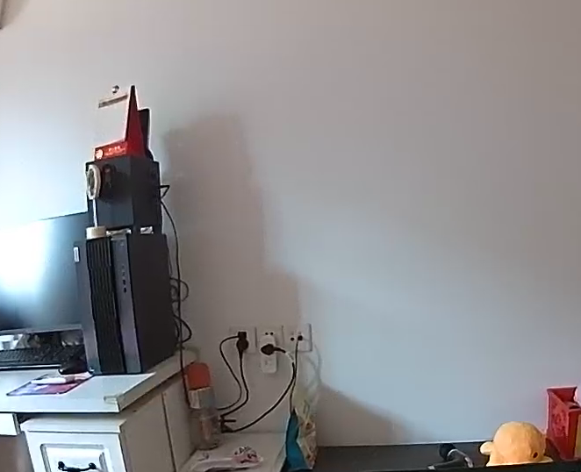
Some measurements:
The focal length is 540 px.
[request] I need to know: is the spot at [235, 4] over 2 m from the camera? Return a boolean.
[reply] False
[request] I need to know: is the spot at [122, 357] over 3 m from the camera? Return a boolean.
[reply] False
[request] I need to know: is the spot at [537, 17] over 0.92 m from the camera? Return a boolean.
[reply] True
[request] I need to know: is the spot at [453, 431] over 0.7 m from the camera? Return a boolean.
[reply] True
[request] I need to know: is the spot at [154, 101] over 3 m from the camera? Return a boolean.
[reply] False
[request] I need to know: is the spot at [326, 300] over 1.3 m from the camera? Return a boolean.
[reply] True
